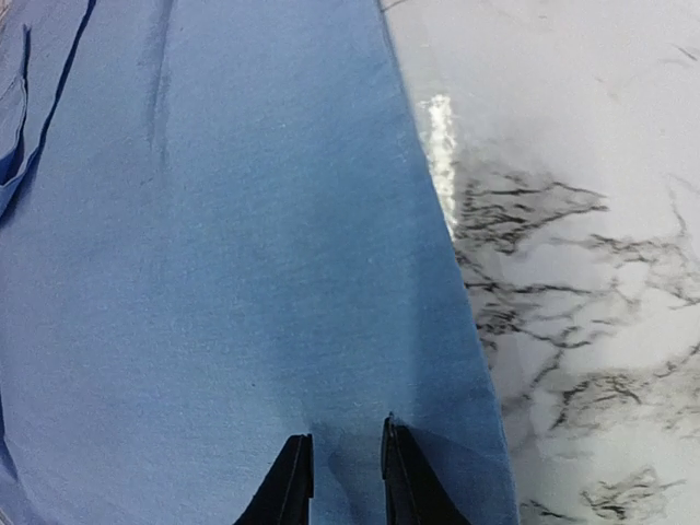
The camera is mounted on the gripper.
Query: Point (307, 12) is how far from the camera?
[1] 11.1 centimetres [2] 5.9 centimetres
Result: [1] 11.1 centimetres
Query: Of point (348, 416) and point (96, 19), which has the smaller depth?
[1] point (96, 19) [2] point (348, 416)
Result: [2] point (348, 416)
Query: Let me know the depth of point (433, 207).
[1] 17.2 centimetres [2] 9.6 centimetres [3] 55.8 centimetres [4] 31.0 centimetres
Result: [2] 9.6 centimetres
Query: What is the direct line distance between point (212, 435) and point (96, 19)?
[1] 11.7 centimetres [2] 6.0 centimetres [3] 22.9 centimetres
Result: [3] 22.9 centimetres
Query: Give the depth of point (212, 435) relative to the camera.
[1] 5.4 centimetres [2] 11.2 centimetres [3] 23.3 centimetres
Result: [2] 11.2 centimetres
